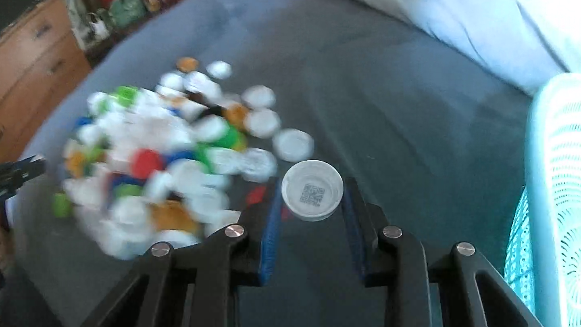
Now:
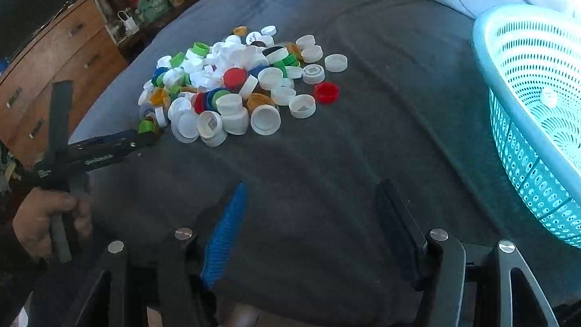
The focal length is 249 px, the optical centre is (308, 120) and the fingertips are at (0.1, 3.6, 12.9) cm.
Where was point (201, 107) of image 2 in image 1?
[106, 201]
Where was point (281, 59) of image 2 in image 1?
[215, 135]
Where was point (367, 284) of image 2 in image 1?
out of view
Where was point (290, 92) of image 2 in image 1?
[216, 203]
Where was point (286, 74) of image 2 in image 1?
[215, 169]
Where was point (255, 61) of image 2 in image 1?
[174, 144]
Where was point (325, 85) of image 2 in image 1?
[270, 189]
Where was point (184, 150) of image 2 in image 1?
[85, 253]
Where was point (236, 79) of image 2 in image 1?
[146, 170]
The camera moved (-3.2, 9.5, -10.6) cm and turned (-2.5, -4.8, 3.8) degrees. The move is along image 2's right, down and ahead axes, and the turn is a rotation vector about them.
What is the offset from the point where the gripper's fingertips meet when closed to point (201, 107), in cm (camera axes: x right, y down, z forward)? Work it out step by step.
Same point in image 1: (106, 201)
Lens distortion: too large to triangulate
Estimated depth ~ 29.6 cm
Right of the camera ~ -13.7 cm
Down from the camera ~ -1.6 cm
From the fingertips = (right, down, depth) - fingertips = (-13.7, -1.6, 29.6) - (0.1, 3.6, 12.9) = (-13.8, -5.2, 16.7) cm
Between the fingers? no
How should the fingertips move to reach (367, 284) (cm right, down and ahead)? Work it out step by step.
Same point in image 1: out of view, so can't triangulate
Estimated depth ~ 15.7 cm
Right of the camera ~ 4.5 cm
Down from the camera ~ 12.6 cm
From the fingertips = (right, down, depth) - fingertips = (4.5, 12.6, 15.7) - (0.1, 3.6, 12.9) = (4.4, 9.0, 2.8) cm
Between the fingers? no
